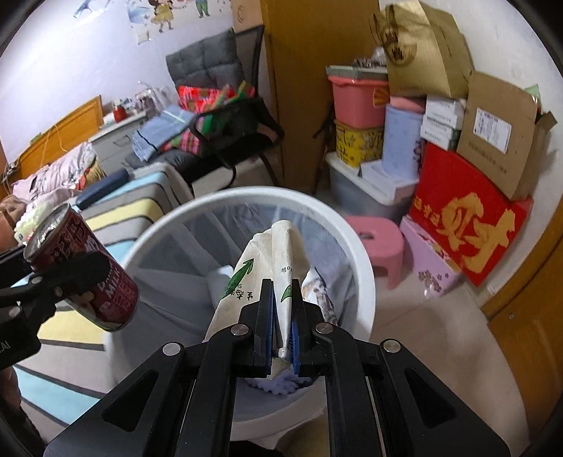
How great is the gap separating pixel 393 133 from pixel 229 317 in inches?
30.60

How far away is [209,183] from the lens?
3.935 ft

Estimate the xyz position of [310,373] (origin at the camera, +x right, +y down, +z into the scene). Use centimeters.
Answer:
(1.0, 5.0, 6.3)

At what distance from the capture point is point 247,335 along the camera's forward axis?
7.1cm

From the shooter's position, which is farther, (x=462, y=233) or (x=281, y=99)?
(x=281, y=99)

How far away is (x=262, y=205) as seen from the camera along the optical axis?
243 mm

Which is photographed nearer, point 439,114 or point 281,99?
point 439,114

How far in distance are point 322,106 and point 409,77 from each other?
0.449 metres

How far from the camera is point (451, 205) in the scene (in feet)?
1.692

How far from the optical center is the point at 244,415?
9.3cm

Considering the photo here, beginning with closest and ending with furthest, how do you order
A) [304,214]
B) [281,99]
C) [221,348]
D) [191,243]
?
[221,348]
[304,214]
[191,243]
[281,99]

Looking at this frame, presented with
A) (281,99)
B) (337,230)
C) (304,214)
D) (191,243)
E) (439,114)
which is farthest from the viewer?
(281,99)

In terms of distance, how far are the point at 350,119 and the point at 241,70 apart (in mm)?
442

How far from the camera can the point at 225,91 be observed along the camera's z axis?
57.0 cm

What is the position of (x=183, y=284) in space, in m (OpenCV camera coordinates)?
(-0.124, 0.071, 0.253)

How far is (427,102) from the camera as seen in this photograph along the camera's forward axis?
1.509ft

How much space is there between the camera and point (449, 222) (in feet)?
1.777

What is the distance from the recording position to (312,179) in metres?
1.075

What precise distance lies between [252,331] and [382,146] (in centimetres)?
91.9

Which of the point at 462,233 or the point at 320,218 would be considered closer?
the point at 320,218

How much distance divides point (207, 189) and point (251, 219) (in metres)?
1.004

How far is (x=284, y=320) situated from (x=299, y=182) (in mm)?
1020

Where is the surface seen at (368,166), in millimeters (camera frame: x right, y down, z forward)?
(336, -238, 771)
